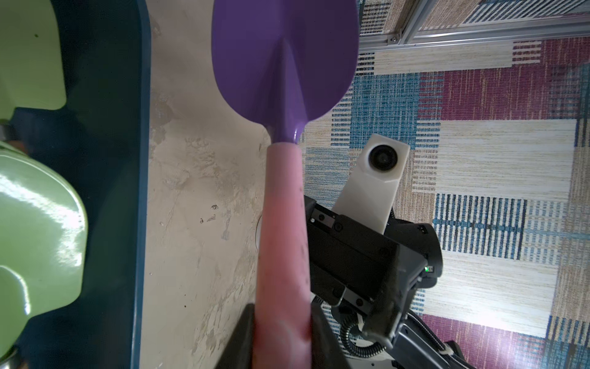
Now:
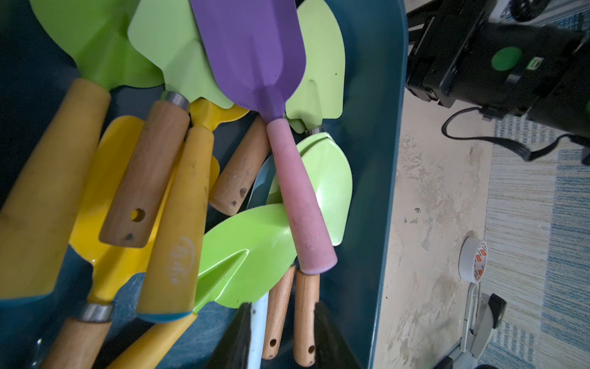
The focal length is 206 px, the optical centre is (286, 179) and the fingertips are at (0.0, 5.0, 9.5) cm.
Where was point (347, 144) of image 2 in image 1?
[84, 151]
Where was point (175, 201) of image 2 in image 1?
out of view
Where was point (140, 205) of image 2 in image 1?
out of view
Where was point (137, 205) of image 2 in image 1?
out of view
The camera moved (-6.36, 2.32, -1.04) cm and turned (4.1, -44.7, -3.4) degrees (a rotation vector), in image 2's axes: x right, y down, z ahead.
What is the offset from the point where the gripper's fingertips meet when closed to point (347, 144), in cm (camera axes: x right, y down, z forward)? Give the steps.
Same point in image 1: (84, 151)
Lens distortion: small
Without the rotation = (84, 151) rotated by (-4.1, 44.7, 3.4) degrees = (288, 168)
Parallax in x = 288 - 347 = -59 px
Pixels from centre = 288 - 286 = 2 px
Depth = (focal length * move right - pixels from centre * move ahead) / parallax = (206 * (-6.36) - 2 * (-1.04)) / (-59) = (-1310.16 - (-2.08)) / (-59) = -1308.08 / (-59) = 22.2 cm
Right of the camera ≈ 6.6 cm
Down from the camera ≈ -3.5 cm
Offset = (right, down, depth) - fingertips = (6.6, -3.5, 22.2) - (0.0, 5.0, 9.5) = (6.6, -8.5, 12.7) cm
Between the fingers? no
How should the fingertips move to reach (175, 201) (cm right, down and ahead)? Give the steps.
Same point in image 1: out of view, so can't triangulate
Estimated depth ≈ 11.7 cm
Right of the camera = (x - centre x) * depth / focal length = (175 - 286) * 11.7 / 206 = -6.3 cm
Down from the camera = (y - centre y) * depth / focal length = (201 - 179) * 11.7 / 206 = 1.2 cm
Offset = (right, down, depth) - fingertips = (-6.3, 1.2, 11.7) - (0.0, 5.0, 9.5) = (-6.3, -3.8, 2.2) cm
Between the fingers? no
